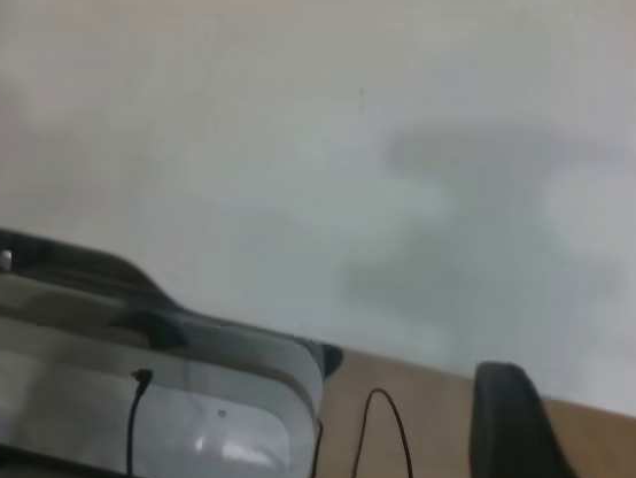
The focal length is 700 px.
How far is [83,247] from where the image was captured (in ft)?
1.436

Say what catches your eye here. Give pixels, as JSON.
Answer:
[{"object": "thin black cable", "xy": [406, 452]}, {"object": "clear plastic housing", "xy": [136, 384]}]

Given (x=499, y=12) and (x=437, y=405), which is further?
(x=437, y=405)

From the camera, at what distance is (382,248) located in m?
0.427

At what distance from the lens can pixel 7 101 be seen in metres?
0.423

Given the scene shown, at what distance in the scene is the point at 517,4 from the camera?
400 mm

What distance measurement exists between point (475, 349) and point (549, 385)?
0.167 ft

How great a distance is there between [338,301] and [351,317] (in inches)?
0.53

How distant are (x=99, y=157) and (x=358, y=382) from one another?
38.75 inches

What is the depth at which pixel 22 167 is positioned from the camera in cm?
42.9

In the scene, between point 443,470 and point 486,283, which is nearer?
point 486,283

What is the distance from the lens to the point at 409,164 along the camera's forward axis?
0.418 meters

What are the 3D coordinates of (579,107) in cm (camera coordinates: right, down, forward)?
(15.2, -7.7, 40.9)

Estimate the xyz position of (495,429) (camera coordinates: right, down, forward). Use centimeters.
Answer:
(2.6, 2.7, 10.1)

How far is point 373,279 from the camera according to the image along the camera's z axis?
0.430m

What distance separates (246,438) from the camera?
70.2 cm

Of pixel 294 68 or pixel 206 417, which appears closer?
pixel 294 68

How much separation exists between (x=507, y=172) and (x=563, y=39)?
0.266ft
